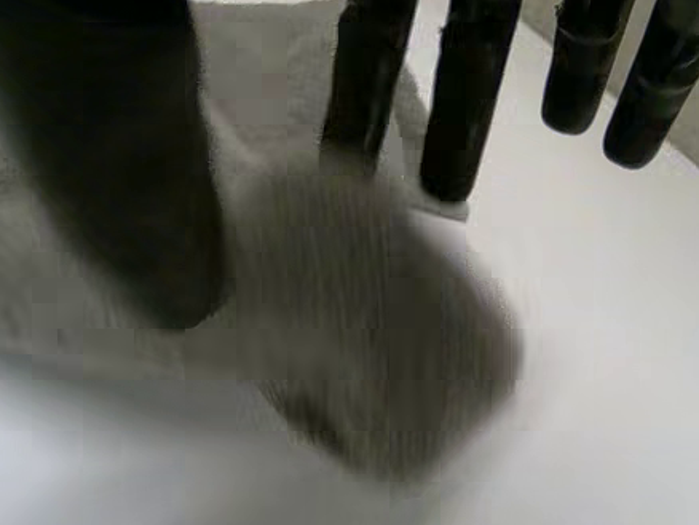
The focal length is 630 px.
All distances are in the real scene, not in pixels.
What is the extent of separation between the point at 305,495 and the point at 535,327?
0.657ft

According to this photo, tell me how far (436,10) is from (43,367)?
1.628 ft

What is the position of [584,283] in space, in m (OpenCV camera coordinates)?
(0.179, 0.016, 0.468)

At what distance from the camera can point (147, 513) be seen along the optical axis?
0.30 m

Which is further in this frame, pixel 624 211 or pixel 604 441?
pixel 624 211

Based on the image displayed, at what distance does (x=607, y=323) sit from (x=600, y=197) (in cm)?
13.8

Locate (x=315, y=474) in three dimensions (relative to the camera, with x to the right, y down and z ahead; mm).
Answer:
(-18, 112, 327)

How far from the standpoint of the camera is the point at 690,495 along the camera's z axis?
0.38m

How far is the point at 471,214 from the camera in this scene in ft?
1.56

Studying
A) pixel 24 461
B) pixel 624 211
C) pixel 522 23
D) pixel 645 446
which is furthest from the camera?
pixel 522 23

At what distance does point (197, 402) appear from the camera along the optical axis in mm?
334

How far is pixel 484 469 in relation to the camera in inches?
13.95

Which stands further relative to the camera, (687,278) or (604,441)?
(687,278)

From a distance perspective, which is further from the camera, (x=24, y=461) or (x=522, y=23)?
(x=522, y=23)

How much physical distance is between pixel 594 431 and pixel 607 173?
0.886 ft

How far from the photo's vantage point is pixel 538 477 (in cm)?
36.0

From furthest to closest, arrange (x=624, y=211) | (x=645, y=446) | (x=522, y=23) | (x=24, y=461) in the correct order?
(x=522, y=23), (x=624, y=211), (x=645, y=446), (x=24, y=461)

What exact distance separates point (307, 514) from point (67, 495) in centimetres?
11.3

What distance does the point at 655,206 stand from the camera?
21.93 inches

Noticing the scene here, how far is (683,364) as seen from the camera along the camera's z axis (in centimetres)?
44.8

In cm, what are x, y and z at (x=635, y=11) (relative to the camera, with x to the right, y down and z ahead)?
(29.5, -25.8, 64.3)

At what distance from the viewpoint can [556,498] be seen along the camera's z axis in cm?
35.4

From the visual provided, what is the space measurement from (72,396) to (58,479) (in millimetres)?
42
